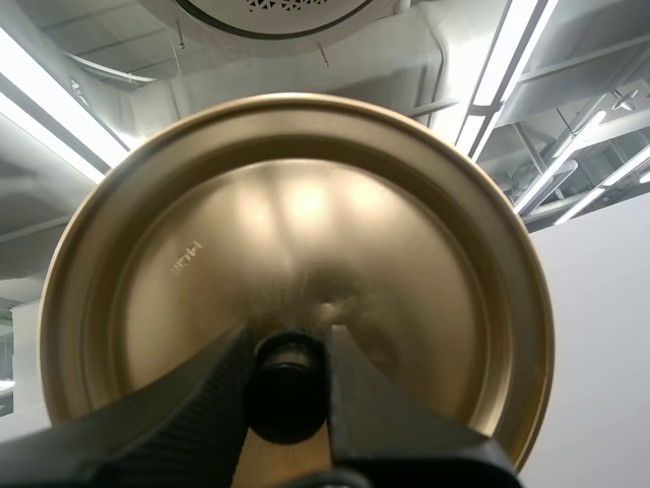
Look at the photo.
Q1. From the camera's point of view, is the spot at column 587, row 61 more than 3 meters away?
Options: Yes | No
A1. No

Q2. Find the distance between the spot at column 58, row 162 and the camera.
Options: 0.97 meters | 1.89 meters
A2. 1.89 meters

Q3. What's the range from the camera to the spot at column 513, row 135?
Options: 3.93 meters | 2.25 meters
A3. 3.93 meters

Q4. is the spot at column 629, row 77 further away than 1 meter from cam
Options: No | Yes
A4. Yes

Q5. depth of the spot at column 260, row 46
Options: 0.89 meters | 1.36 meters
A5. 1.36 meters

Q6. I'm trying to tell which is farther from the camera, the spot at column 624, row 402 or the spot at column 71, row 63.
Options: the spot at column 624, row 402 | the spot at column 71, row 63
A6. the spot at column 71, row 63

